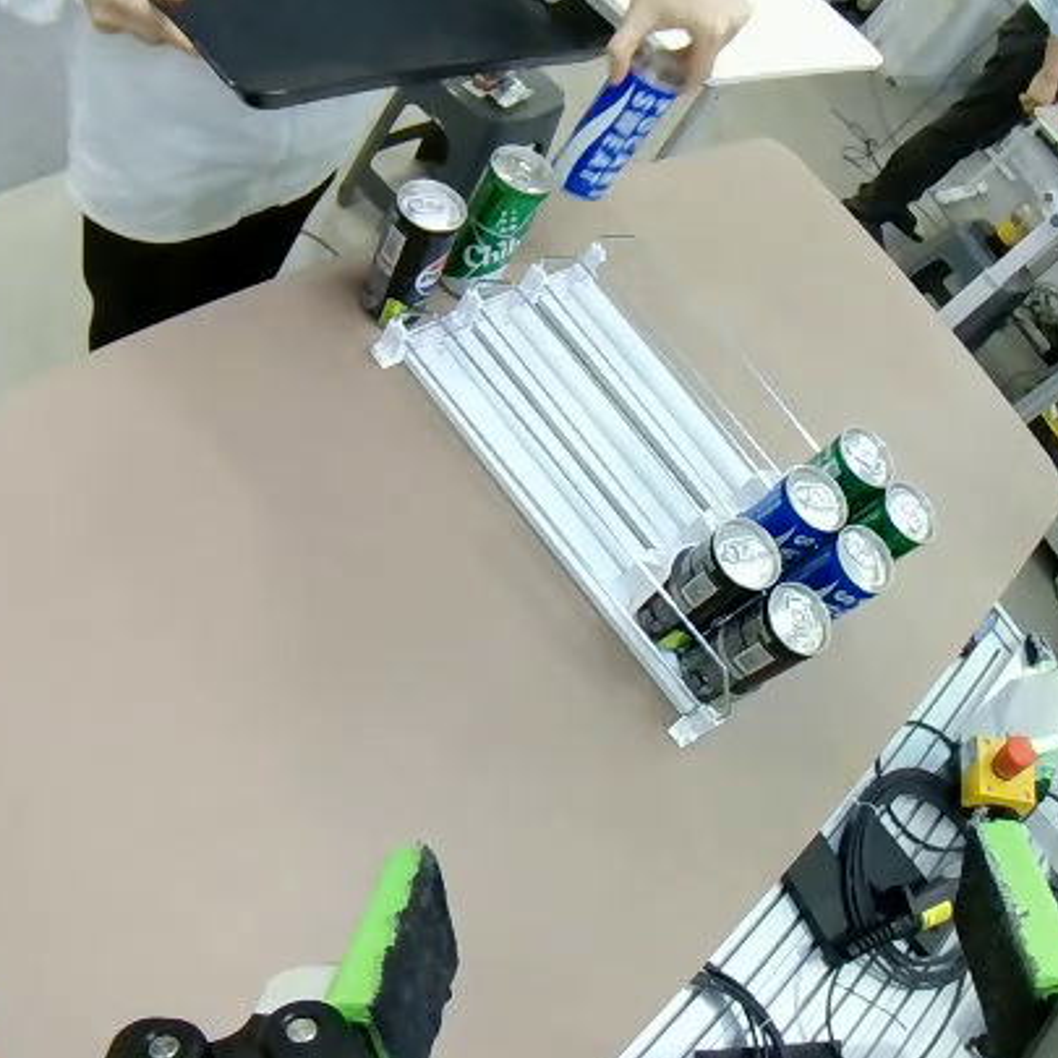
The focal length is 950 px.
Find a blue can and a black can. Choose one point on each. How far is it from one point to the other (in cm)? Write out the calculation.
Blue can: at (852, 570), depth ≈ 63.2 cm
Black can: at (782, 630), depth ≈ 60.2 cm
Difference across the image ≈ 6.6 cm
Depth difference = 63.2 - 60.2 = 3.0 cm
Straight-line distance = √(difference across the image² + depth difference²) = √(6.6² + 3.0²) = 7.2 cm
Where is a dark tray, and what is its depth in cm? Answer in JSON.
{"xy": [296, 27], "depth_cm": 57.3}
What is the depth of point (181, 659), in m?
0.534
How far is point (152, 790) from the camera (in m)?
0.496
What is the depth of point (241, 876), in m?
0.502
